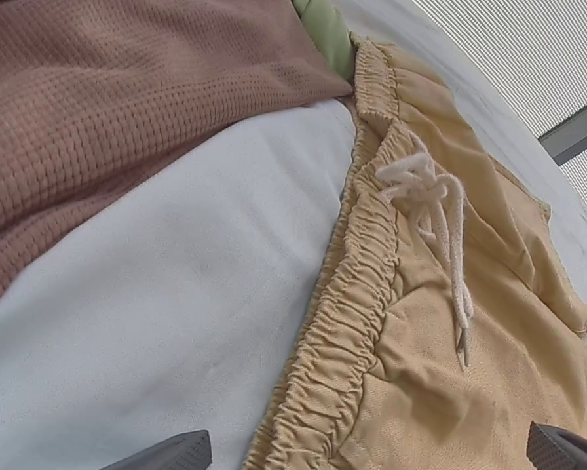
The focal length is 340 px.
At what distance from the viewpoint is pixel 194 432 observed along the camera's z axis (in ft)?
0.28

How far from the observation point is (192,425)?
8.9cm

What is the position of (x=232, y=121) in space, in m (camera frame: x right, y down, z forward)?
(-0.024, -0.042, 0.127)

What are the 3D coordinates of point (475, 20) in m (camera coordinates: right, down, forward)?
(0.596, -0.768, 0.967)

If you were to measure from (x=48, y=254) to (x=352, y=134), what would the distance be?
0.506 feet

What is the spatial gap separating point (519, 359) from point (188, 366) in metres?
0.23

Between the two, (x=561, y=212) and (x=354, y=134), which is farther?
(x=561, y=212)

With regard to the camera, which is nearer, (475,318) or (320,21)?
(475,318)

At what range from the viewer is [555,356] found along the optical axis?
0.24m

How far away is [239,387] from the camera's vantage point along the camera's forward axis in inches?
4.08

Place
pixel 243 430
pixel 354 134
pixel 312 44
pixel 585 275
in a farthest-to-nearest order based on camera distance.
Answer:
pixel 585 275
pixel 312 44
pixel 354 134
pixel 243 430

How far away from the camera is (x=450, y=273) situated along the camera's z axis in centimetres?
15.9

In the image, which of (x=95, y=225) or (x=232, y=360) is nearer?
(x=95, y=225)

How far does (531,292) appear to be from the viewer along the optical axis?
237mm

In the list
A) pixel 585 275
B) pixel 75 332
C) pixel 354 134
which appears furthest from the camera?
pixel 585 275

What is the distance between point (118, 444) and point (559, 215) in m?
0.84

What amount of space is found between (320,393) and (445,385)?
6.9 cm

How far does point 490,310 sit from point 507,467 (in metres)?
0.11

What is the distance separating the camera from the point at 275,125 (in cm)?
14.3

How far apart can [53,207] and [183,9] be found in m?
0.11

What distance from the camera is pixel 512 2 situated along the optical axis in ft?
2.90

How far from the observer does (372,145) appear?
0.605 feet

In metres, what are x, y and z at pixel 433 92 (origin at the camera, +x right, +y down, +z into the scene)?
(0.091, -0.099, 0.210)
